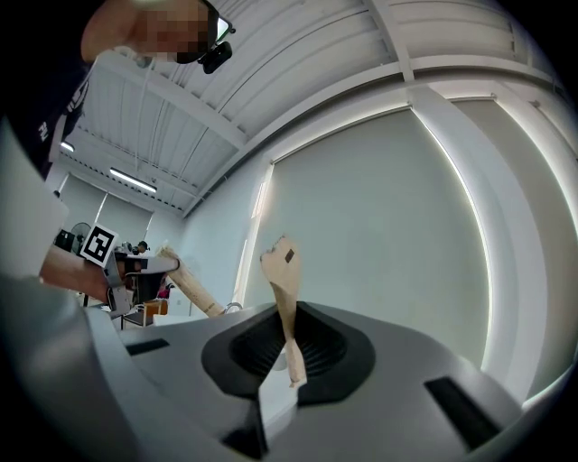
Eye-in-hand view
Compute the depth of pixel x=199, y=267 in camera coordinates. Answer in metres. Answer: ~1.70 m
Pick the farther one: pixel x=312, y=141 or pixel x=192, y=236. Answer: pixel x=192, y=236
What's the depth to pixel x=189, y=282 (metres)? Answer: ~0.24 m
